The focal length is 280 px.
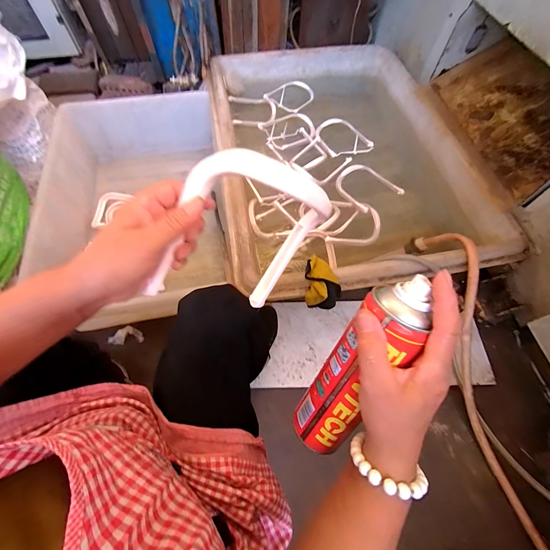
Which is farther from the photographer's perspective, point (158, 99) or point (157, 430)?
point (158, 99)

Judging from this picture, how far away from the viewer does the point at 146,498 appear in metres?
0.22

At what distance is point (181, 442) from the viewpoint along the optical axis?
36.5 centimetres

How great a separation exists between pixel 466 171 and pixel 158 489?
3.659ft

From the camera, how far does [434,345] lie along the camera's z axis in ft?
0.73

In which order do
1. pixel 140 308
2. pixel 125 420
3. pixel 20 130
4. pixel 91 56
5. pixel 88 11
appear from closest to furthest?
pixel 125 420
pixel 140 308
pixel 20 130
pixel 88 11
pixel 91 56

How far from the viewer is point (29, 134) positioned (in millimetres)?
945

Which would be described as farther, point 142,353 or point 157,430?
point 142,353

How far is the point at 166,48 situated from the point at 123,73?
0.923 ft

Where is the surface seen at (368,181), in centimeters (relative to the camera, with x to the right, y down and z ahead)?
(34.9, -35.1, 103.6)

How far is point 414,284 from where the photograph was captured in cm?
23.7

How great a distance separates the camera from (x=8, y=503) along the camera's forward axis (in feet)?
0.66

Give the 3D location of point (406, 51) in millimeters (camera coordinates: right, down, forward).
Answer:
(587, -992, 1231)

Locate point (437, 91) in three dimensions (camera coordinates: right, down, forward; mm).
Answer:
(618, -696, 1051)

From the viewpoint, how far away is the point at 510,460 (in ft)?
2.44

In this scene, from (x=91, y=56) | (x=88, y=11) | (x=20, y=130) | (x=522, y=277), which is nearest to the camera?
(x=522, y=277)

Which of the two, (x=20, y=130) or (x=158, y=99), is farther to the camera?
(x=158, y=99)

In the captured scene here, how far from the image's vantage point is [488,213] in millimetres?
842

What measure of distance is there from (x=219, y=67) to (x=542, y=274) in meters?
1.34

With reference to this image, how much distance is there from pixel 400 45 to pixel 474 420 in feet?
5.04

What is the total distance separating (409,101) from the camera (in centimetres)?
112.3

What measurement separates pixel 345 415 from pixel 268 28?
1606 millimetres

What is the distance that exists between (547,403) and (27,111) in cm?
189.5
